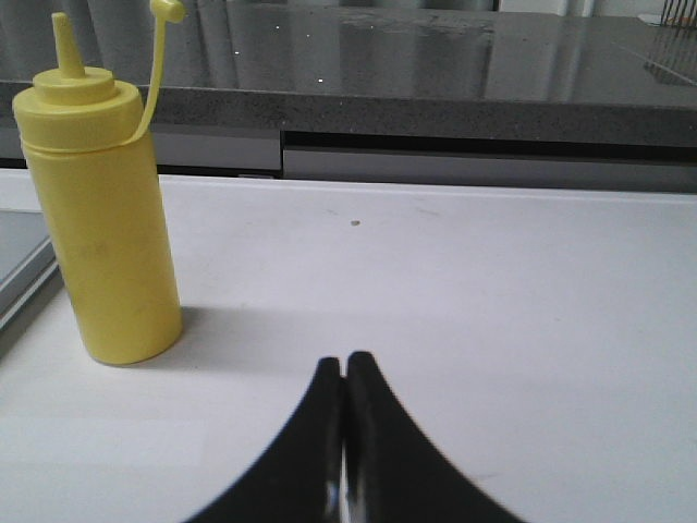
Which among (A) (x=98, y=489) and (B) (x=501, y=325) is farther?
(B) (x=501, y=325)

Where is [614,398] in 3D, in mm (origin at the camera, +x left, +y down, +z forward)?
(-162, 90, 325)

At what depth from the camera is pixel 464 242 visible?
0.477 metres

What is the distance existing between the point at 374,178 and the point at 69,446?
15.47 inches

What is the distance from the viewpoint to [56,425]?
0.298 m

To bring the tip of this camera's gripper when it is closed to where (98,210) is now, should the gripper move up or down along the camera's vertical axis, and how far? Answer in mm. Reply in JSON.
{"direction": "up", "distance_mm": 52}

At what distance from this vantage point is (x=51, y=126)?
0.255 metres

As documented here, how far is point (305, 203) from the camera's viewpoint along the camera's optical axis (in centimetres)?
53.2

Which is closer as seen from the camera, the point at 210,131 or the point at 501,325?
the point at 501,325

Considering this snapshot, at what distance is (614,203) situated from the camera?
545 millimetres

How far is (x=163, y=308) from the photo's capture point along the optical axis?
33.5 centimetres

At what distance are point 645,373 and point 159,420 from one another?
11.74 inches

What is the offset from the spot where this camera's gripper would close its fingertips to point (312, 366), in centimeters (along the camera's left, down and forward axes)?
(2.4, 4.3, 22.6)

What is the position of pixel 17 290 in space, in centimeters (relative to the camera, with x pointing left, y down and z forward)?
(21.5, 2.7, 35.5)

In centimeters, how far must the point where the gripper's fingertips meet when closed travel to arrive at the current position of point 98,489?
21.3

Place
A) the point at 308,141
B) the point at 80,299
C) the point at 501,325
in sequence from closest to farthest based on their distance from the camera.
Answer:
1. the point at 80,299
2. the point at 501,325
3. the point at 308,141

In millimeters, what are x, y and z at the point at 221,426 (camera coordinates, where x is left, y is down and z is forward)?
(69, 99, 301)

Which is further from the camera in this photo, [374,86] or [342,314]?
[374,86]

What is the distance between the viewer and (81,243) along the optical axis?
0.287m

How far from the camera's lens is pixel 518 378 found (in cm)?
33.7

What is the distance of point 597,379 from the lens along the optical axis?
33.7 cm

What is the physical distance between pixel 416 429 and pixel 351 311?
0.310 meters

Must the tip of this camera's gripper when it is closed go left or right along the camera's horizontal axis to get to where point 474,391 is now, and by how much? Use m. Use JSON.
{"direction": "right", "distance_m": 0.075}

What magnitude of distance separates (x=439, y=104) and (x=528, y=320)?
0.238m

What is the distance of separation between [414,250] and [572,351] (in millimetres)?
154

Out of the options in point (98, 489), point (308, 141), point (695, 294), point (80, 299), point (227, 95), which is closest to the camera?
point (98, 489)

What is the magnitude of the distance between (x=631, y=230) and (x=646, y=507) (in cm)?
29.9
